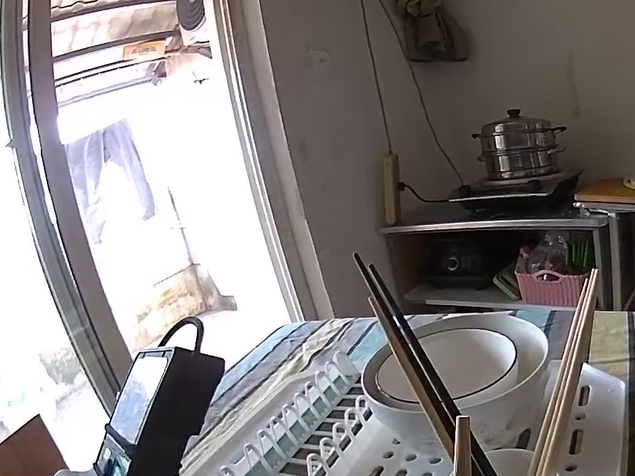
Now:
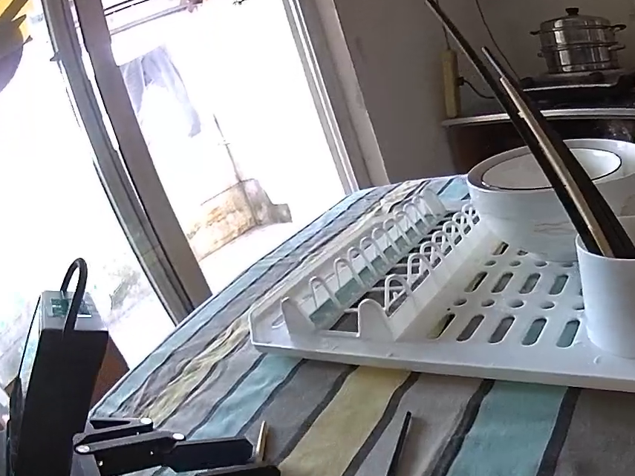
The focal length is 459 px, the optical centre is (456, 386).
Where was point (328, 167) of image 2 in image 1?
[269, 274]
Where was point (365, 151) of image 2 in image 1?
[304, 261]
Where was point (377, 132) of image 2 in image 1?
[316, 242]
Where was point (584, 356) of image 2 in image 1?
out of view
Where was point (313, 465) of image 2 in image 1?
out of view
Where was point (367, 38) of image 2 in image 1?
[309, 142]
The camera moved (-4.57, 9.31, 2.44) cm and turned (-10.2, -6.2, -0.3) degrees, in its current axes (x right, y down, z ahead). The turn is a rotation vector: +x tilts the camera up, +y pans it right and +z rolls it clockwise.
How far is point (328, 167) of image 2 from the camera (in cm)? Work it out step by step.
Same point in image 1: (269, 274)
Lens distortion: too large to triangulate
Depth ≈ 129.2 cm
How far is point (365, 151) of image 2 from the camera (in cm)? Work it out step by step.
Same point in image 1: (304, 261)
Lens distortion: too large to triangulate
Depth ≈ 121.5 cm
